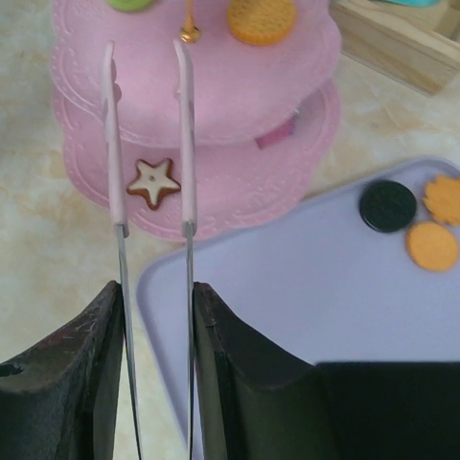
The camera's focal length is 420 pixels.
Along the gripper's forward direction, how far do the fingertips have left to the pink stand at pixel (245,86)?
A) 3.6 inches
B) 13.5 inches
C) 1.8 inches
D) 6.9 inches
D
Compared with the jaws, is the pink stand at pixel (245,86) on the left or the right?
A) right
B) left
A
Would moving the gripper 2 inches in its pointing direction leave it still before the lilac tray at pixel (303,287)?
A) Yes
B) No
A
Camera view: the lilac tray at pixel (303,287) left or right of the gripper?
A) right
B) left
A
